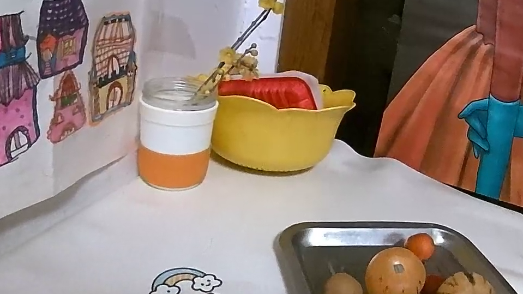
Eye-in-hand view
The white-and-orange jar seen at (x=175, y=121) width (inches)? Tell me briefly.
Approximately 3.0 inches.
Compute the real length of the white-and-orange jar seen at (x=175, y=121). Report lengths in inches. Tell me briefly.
It comes to about 4.8 inches.
